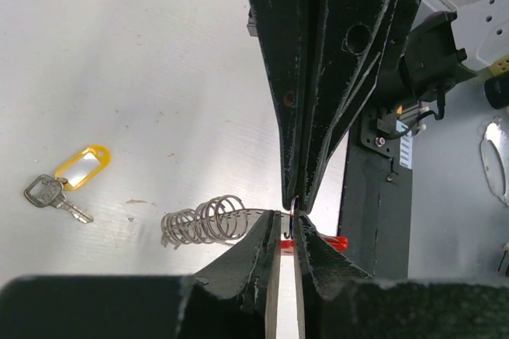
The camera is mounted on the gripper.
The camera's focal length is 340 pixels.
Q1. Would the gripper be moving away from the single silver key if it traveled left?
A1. No

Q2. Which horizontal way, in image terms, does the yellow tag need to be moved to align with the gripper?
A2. Right

